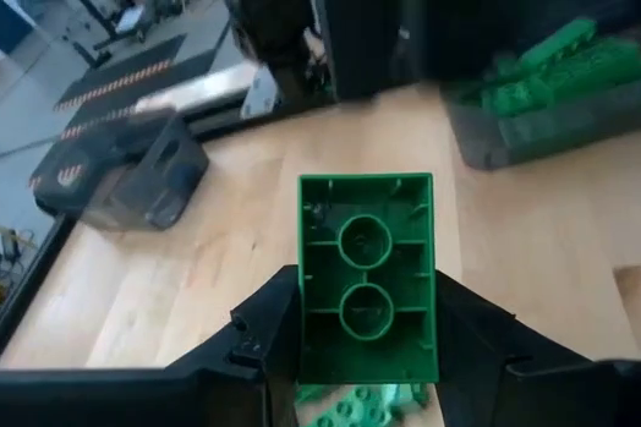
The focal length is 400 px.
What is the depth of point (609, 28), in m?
0.363
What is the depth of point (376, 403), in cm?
25.1
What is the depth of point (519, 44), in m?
0.368
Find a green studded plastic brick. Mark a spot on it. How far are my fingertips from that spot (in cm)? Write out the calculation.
Where the fingertips would meet: pixel (361, 293), depth ≈ 11.0 cm
Green studded plastic brick: pixel (366, 212), depth ≈ 9.6 cm
Forward = object depth - fingertip depth = 9.6 - 11.0 = -1.4 cm
Right of the fingertips ≈ 0.0 cm
Down from the fingertips ≈ -2.2 cm
Total distance = √(forward² + right² + down²) = √((-1.4)² + 0.0² + (-2.2)²) = 2.6 cm
